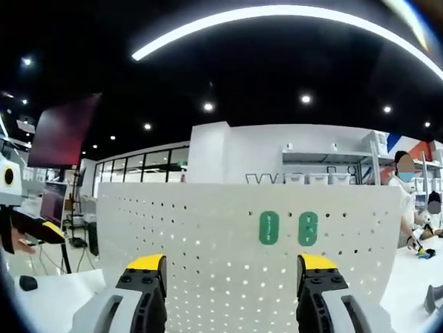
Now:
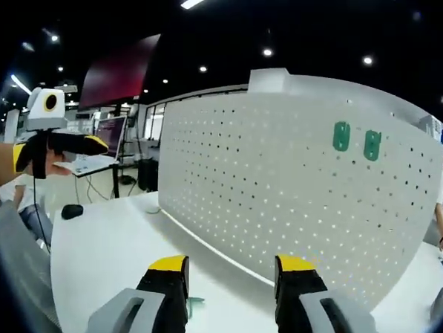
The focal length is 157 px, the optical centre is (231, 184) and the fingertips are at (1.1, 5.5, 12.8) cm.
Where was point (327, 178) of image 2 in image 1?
[256, 274]
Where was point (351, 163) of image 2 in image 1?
[283, 256]
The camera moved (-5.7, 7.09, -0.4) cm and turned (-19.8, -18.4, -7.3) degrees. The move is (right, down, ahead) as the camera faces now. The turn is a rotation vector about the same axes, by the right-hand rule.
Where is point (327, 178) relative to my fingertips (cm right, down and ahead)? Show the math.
In image 1: (256, 274)
Lens distortion: too large to triangulate
Depth ≈ 20.4 cm
Right of the camera ≈ 14.4 cm
Down from the camera ≈ -0.9 cm
From the fingertips = (right, down, depth) - fingertips = (14.4, -0.9, 20.4) - (1.1, 5.5, 12.8) = (13.3, -6.4, 7.6) cm
Between the fingers? no
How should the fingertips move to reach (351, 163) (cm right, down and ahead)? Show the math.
In image 1: (283, 256)
Lens distortion: too large to triangulate
Depth ≈ 17.8 cm
Right of the camera ≈ 17.3 cm
Down from the camera ≈ -2.9 cm
From the fingertips = (right, down, depth) - fingertips = (17.3, -2.9, 17.8) - (1.1, 5.5, 12.8) = (16.2, -8.4, 5.0) cm
Between the fingers? no
